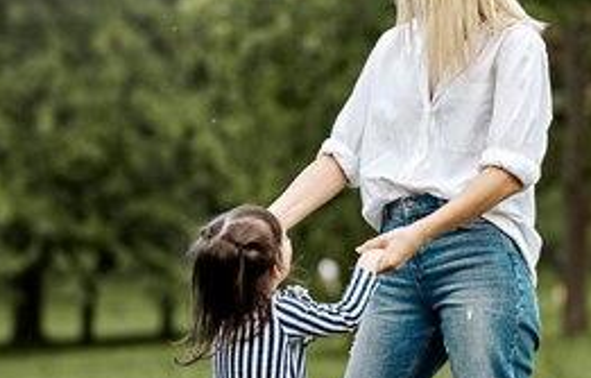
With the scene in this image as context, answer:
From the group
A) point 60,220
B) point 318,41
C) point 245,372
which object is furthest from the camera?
point 60,220

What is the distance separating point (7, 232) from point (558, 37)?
1271 centimetres

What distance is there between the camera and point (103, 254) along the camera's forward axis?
175 ft

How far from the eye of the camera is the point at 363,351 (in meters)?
8.59

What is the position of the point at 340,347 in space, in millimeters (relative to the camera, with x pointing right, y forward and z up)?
(606, 45672, -2117)

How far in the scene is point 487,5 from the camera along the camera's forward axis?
8131 mm

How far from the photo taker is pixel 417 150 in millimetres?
8336

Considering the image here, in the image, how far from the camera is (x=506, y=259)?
821 cm

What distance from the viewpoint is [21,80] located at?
164 feet

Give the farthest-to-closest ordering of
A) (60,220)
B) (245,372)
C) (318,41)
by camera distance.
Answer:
(60,220)
(318,41)
(245,372)

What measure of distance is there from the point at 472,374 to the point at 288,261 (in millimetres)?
588

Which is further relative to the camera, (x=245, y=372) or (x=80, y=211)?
(x=80, y=211)

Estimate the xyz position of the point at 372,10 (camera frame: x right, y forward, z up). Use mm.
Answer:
(922, 41088, 2143)

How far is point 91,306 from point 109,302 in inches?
72.7

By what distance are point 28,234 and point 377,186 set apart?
4326 centimetres

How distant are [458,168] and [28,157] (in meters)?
42.5

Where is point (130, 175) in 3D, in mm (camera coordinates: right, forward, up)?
(-2522, 52152, 208)

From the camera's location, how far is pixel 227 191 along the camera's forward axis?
51277 mm

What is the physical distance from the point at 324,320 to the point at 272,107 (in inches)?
1428

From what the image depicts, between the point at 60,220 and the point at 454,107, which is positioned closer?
the point at 454,107

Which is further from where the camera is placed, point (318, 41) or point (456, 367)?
point (318, 41)

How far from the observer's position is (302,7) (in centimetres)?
4214

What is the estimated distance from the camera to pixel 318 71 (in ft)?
140
